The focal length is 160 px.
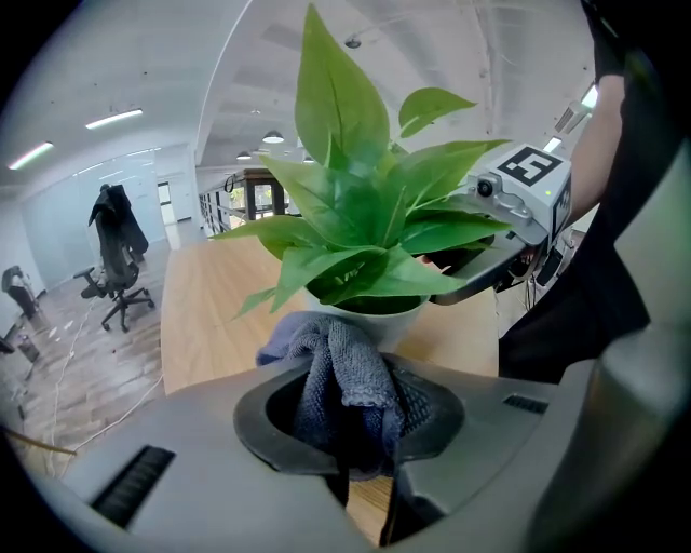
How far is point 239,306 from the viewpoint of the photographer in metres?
0.242

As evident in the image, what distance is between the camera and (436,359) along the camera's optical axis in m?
0.194

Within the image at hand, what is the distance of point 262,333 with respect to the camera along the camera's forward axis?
0.662 feet

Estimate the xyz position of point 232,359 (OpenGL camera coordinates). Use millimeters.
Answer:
(-134, -100, -161)

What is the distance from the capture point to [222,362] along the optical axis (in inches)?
6.09

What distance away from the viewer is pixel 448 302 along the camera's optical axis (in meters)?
0.130

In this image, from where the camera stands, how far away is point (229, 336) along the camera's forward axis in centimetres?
18.9

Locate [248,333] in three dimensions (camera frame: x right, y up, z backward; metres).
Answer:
(-0.130, -0.079, -0.198)

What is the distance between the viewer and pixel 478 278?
0.110 metres

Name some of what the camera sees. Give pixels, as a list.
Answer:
- office chair (116, 287)
- bunched blue-grey cloth (339, 367)

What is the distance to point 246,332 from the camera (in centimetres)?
20.0
